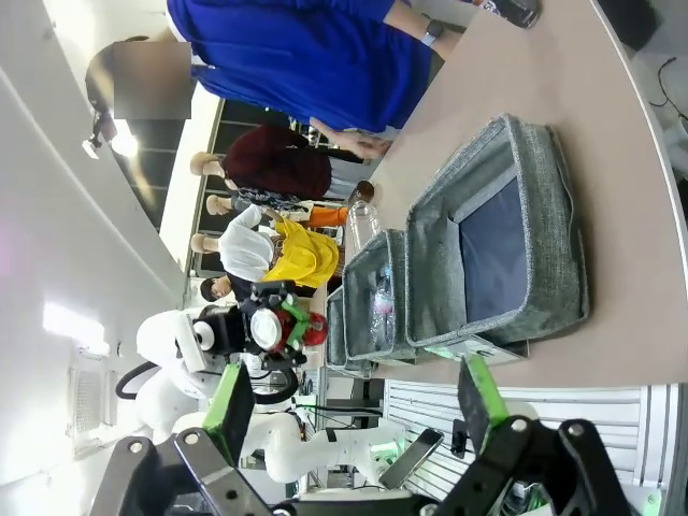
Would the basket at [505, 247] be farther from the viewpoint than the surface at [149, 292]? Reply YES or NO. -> NO
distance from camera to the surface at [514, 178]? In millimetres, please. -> 454 millimetres
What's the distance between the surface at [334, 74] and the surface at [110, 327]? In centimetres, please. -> 329 centimetres
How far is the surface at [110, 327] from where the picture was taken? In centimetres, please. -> 312 centimetres
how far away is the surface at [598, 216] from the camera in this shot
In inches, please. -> 13 inches
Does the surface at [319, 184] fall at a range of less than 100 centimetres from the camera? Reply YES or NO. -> NO
